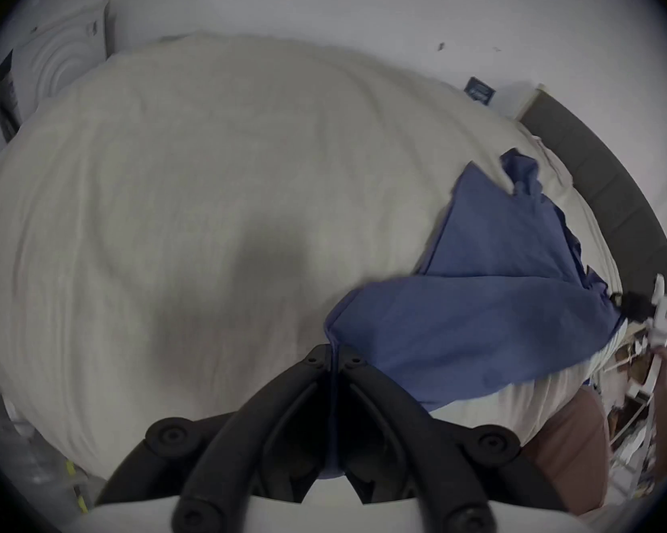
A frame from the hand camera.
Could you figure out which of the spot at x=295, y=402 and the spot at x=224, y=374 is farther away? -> The spot at x=224, y=374
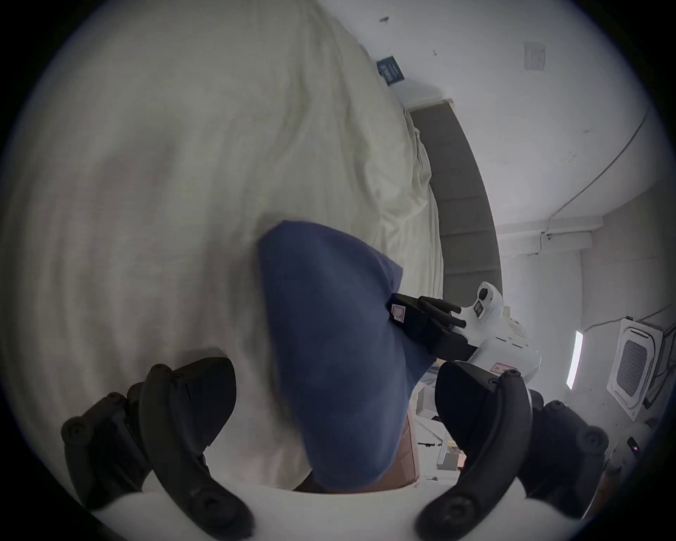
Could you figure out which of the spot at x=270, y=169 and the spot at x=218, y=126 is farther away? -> The spot at x=270, y=169
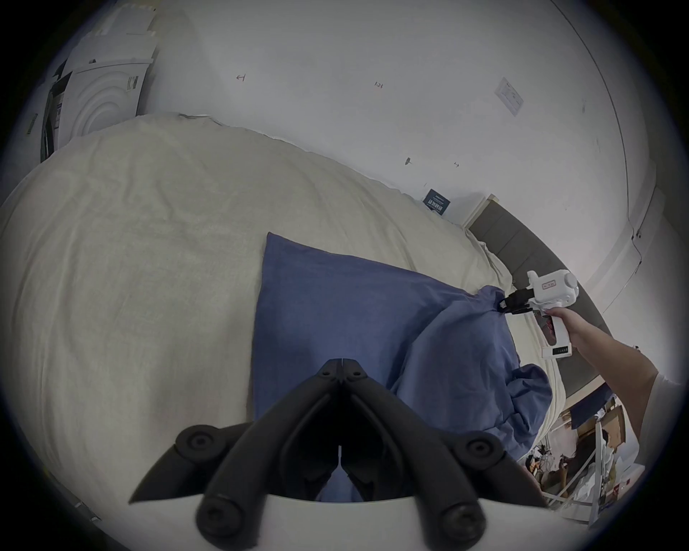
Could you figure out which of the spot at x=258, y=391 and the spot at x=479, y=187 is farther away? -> The spot at x=479, y=187
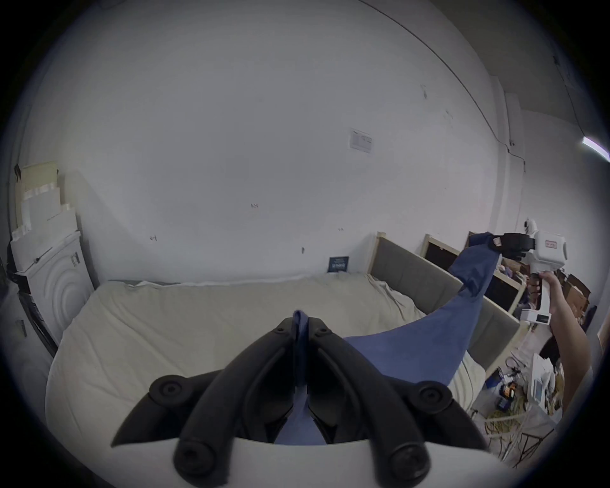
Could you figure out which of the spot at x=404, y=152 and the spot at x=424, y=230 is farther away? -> The spot at x=424, y=230
